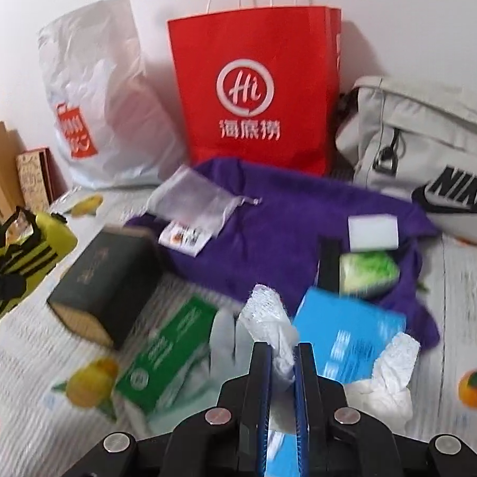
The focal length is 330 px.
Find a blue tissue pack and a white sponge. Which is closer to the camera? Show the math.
Blue tissue pack: pixel (344, 338), depth ≈ 23.2 cm
White sponge: pixel (374, 232), depth ≈ 32.0 cm
Comparison: 23.2 < 32.0
Closer: blue tissue pack
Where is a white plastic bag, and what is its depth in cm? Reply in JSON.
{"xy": [101, 121], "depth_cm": 39.0}
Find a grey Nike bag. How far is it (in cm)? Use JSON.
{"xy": [461, 163], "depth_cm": 33.9}
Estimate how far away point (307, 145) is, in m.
0.442
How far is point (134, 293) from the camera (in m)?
0.309
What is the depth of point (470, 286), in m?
0.339
